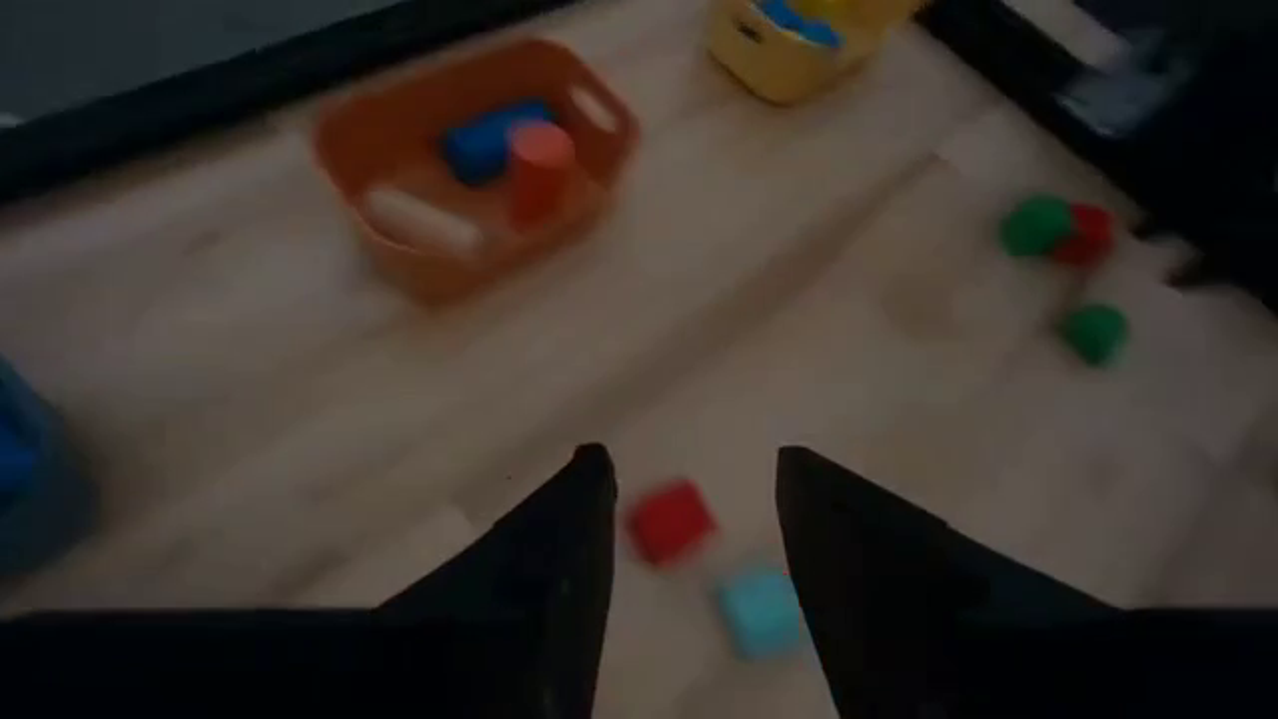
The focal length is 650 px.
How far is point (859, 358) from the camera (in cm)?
38.3
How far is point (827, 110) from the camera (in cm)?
47.8
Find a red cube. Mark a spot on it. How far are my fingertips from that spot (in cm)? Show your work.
Where the fingertips would meet: at (703, 480), depth: about 11.0 cm
Red cube: at (671, 522), depth: about 28.6 cm
Forward = object depth - fingertip depth = 28.6 - 11.0 = 17.6 cm
Right of the fingertips: about 0.2 cm
Down from the fingertips: about 4.9 cm
Distance = sqrt(forward^2 + right^2 + down^2) = sqrt(17.6^2 + 0.2^2 + 4.9^2) = 18.3 cm
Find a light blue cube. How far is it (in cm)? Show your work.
Location: (755, 608)
Edge pixels: (746, 568), (775, 655)
Apparent size = sqrt((775 - 746)^2 + (655 - 568)^2) = 92 px
Real size: about 4.0 cm
Distance from the camera = focal length * real size / apparent size = 650 * 4.0 / 92 = 28.3 cm
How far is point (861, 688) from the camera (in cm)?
7.5
